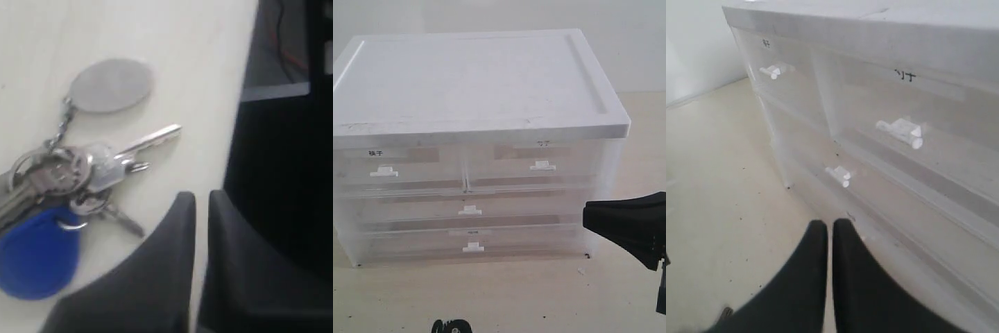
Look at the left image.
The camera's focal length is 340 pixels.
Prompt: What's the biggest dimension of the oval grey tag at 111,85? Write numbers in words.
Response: Four centimetres.

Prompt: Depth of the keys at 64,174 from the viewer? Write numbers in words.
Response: Fourteen centimetres.

